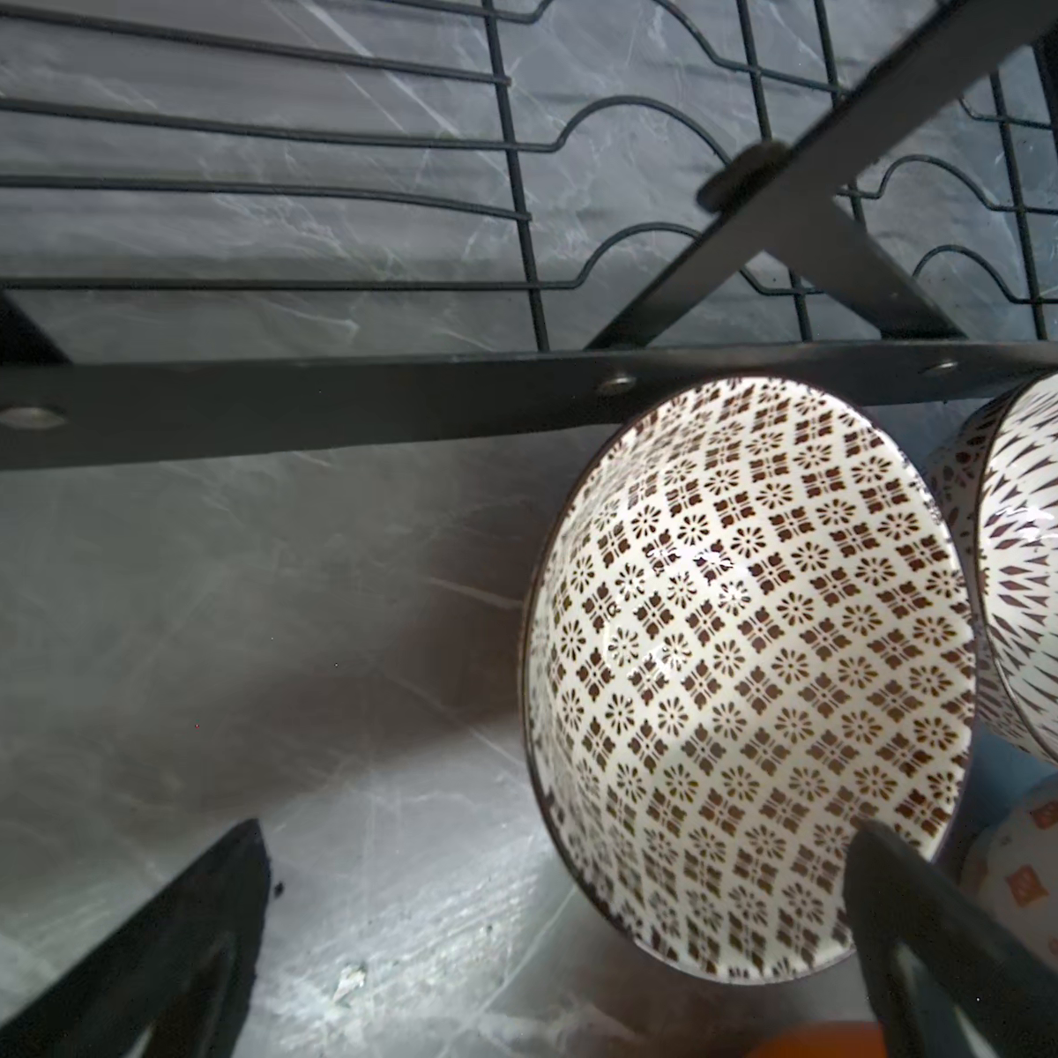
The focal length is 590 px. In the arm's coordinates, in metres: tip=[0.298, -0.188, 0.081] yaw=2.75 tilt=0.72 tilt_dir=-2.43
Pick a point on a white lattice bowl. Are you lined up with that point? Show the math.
White lattice bowl: pixel (749, 666)
Going straight down, the gripper lands at: (538, 843)
Error right in the image ~ 0.075 m
Error up in the image ~ 0.023 m
Image right, in the arm's axes = (cos(yaw), sin(yaw)) = (cos(2.75), sin(2.75)) = (-0.924, 0.382)
Image up, in the arm's axes = (-sin(yaw), cos(yaw)) = (-0.382, -0.924)
Move = error right * image right + error up * image up = 0.075 * (-0.924, 0.382) + 0.023 * (-0.382, -0.924) = (-0.078, 0.007) m
Goal = tip + move = (0.298, -0.188) + (-0.078, 0.007) = (0.220, -0.181) m
Distance to move = sqrt((-0.078)**2 + 0.007**2) = 0.078 m
Lined up (within 0.02 m)? 0.078 >= 0.02, so no
